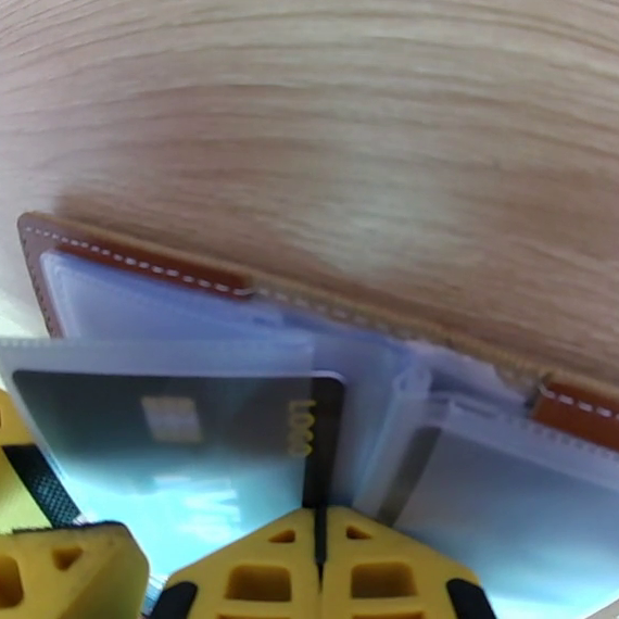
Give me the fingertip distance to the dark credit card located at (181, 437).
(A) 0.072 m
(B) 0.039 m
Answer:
(B)
